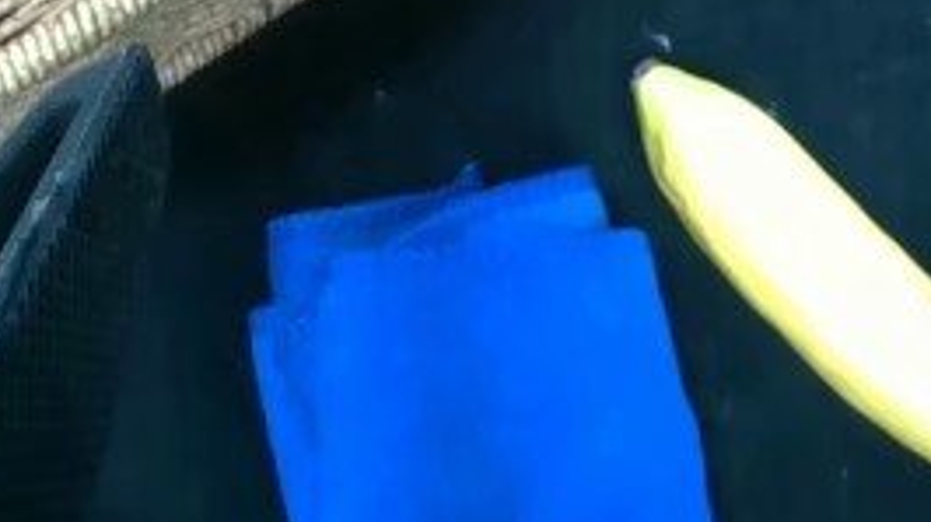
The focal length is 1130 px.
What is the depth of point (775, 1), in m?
0.311
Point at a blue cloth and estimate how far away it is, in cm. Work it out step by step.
Pixel: (484, 436)
Edge pixels: (283, 495), (694, 428)
Apparent span = √((694 - 283)² + (495 - 428)²) = 416 px
Physical span ≈ 9.1 cm
Distance = focal length · physical span / apparent span = 1130 · 9.1 / 416 = 24.7 cm
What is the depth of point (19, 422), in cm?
8.5
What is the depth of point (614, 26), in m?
0.301
